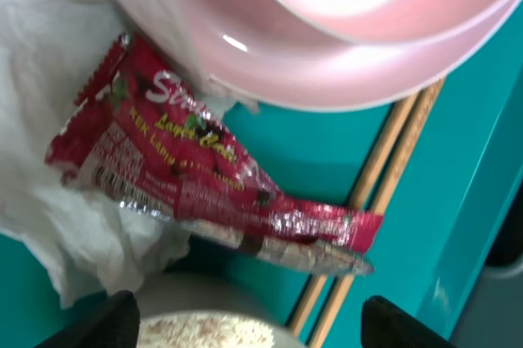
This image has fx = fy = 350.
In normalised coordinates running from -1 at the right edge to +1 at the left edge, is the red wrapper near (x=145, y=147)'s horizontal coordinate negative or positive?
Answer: Positive.
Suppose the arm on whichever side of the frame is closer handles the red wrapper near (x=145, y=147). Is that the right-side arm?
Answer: No.
